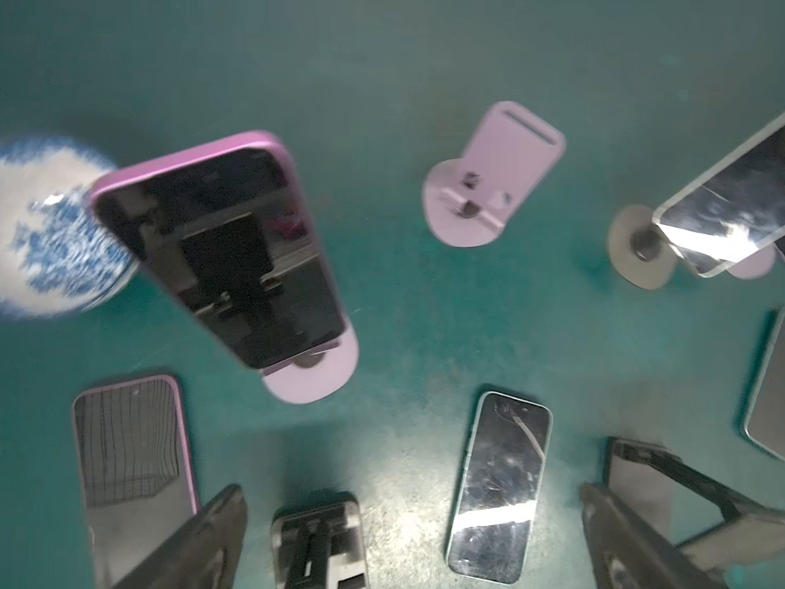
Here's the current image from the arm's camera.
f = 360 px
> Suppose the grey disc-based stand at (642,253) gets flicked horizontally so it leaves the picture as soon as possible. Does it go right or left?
Right.
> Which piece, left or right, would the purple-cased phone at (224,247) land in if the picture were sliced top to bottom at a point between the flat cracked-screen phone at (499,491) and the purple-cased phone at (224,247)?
Left.
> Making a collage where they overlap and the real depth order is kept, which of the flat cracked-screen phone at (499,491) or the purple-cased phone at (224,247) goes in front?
The purple-cased phone.
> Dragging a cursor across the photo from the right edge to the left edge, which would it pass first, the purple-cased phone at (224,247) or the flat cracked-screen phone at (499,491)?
The flat cracked-screen phone.
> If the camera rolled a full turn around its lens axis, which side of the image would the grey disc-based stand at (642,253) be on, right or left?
Right.
